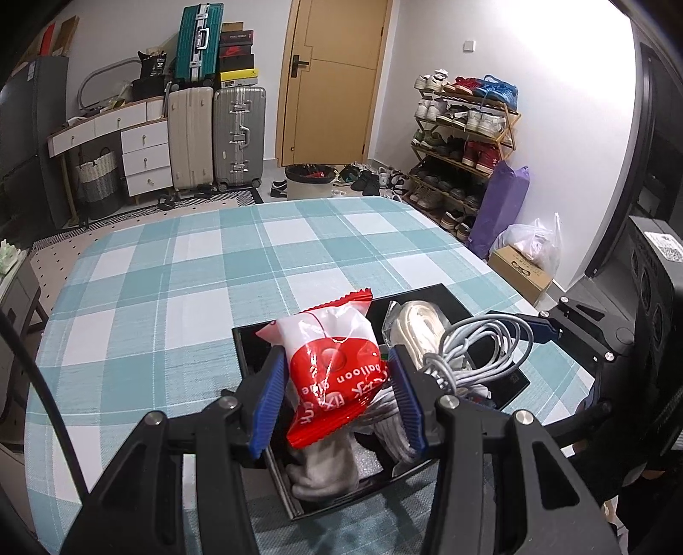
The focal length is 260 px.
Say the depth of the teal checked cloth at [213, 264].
0.31 m
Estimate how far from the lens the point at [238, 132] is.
1.38 m
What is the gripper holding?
A red and white packet
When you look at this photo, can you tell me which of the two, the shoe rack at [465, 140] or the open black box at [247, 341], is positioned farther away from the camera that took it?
the shoe rack
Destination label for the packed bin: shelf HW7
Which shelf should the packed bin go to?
The packed bin should go to shelf HW7.
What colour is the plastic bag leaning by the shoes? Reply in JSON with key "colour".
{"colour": "purple"}
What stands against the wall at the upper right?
It is a rack filled with shoes.
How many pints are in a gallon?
There are 8 pints in a gallon.
